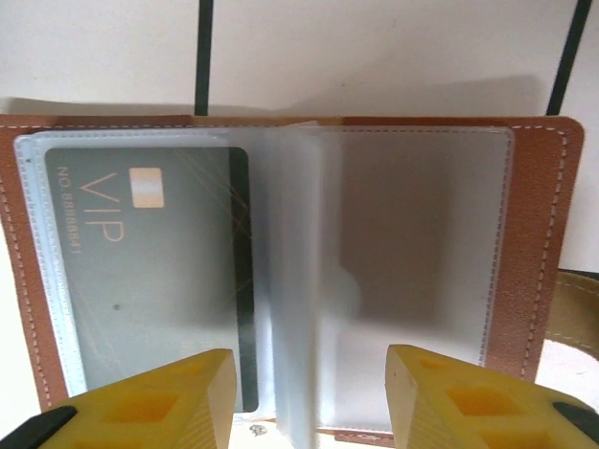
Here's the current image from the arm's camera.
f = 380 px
Q: If I'm looking through this camera, how far away is the small brown leather card holder @ (x=546, y=234) in m?
A: 0.097 metres.
Q: I'd like the distance from the camera to the surface at (x=117, y=50). (Unit: m)
A: 0.106 metres.
Q: Assess if the flat dark VIP card @ (x=149, y=282) is at a larger distance from the camera than the surface at (x=507, y=378). (yes/no)
A: Yes.
Q: In the actual world, the surface at (x=507, y=378) is how far from the surface at (x=218, y=315) in m?
A: 0.075 metres.
